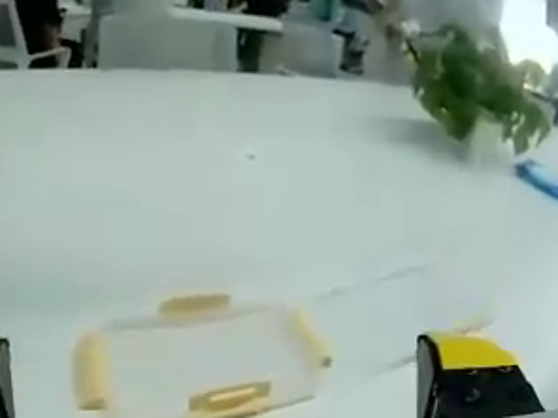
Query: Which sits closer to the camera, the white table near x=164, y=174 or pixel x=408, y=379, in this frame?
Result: pixel x=408, y=379
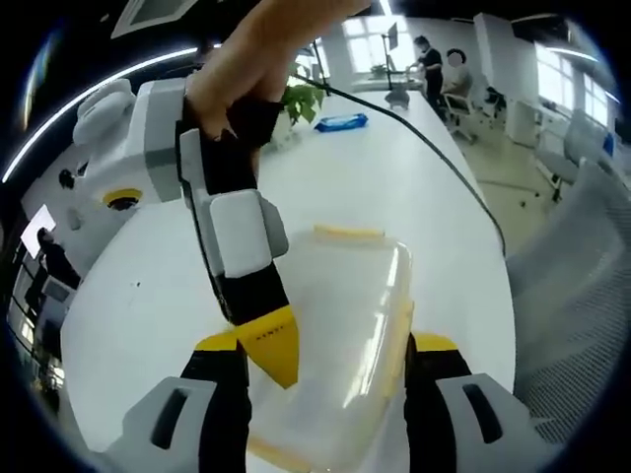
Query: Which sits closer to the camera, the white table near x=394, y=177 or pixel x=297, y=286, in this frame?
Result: pixel x=297, y=286
